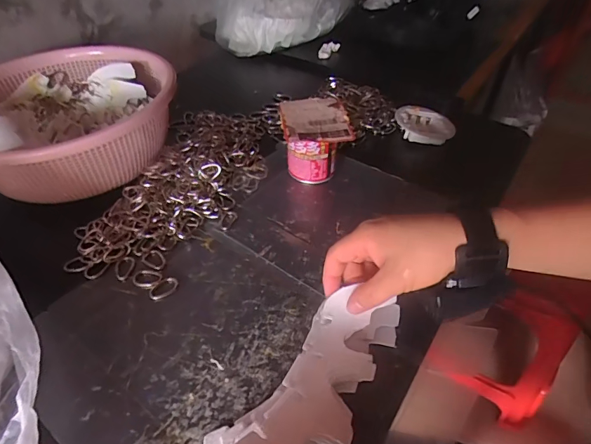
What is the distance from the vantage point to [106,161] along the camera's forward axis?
0.452 metres

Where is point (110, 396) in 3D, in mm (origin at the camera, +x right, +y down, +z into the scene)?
(-150, 141, 328)

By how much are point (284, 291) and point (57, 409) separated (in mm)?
209

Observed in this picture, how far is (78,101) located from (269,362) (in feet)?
1.430

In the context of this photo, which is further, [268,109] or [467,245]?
[268,109]

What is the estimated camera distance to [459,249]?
0.288m

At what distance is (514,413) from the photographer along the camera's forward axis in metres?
0.981

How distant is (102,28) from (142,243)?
516 mm

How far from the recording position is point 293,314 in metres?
0.380

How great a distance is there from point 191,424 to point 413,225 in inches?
9.02

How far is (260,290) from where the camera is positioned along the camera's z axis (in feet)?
1.311

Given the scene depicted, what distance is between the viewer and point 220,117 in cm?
61.5

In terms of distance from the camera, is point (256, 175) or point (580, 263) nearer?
point (580, 263)

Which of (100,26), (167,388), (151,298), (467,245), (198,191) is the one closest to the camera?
(467,245)

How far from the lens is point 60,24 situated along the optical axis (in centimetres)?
67.0

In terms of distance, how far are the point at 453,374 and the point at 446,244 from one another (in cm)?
80.9

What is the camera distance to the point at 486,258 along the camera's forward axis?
0.286 meters

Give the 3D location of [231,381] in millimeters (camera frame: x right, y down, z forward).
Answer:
(-53, 133, 337)

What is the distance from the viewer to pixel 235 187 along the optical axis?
1.691 ft

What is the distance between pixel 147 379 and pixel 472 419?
94.0cm

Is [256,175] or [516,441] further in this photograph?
[516,441]

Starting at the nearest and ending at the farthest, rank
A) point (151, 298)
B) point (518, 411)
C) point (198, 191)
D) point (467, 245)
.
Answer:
point (467, 245) < point (151, 298) < point (198, 191) < point (518, 411)

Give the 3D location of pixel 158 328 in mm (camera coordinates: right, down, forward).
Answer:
(-126, 98, 374)
